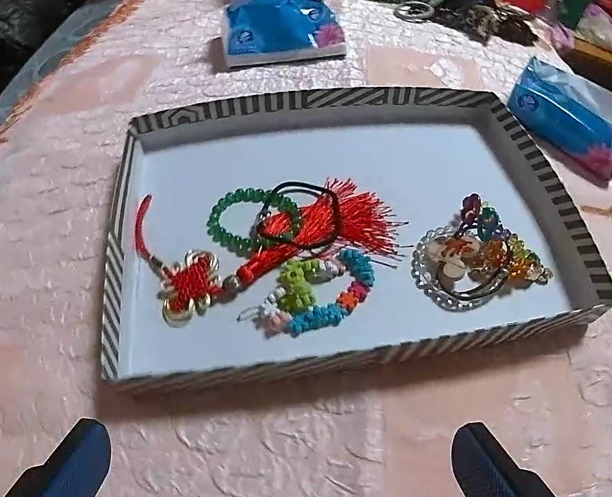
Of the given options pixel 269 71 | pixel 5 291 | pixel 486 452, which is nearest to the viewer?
pixel 486 452

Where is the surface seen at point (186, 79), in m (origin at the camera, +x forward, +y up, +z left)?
(0.414, 0.189, 0.126)

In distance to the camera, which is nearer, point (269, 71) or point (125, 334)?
point (125, 334)

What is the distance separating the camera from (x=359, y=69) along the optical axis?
424 mm

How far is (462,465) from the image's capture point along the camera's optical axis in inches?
3.94

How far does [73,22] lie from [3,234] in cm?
52.3

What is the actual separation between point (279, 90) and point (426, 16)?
0.304m

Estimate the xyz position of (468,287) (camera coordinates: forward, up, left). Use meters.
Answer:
(0.265, -0.024, -0.110)

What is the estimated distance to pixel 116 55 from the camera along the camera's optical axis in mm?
462

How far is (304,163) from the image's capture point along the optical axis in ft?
1.071

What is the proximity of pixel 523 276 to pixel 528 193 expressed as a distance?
0.094m

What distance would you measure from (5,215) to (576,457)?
48.7 cm

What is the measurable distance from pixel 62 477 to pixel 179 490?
0.139 m

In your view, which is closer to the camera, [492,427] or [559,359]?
[492,427]

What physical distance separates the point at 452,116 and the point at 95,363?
1.193ft

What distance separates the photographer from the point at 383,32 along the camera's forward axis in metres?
0.492

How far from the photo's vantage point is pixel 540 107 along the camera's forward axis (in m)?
0.349

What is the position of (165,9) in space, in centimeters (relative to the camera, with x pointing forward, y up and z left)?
(54.9, 38.6, 20.9)

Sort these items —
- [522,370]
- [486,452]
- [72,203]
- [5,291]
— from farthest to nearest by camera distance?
[72,203], [5,291], [522,370], [486,452]

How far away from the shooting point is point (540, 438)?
20.5 centimetres

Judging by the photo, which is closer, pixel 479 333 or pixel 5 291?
pixel 479 333

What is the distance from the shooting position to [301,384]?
226 millimetres

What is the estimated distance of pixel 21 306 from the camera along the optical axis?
0.253 metres
